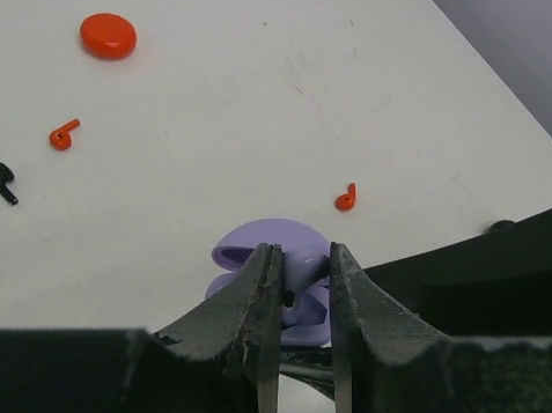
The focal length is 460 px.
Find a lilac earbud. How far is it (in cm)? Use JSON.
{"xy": [303, 246], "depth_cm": 15.2}
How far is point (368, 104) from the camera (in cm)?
50.0
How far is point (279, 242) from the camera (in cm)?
15.2
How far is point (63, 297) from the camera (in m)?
0.308
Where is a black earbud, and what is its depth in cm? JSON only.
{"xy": [2, 175], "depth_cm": 33.1}
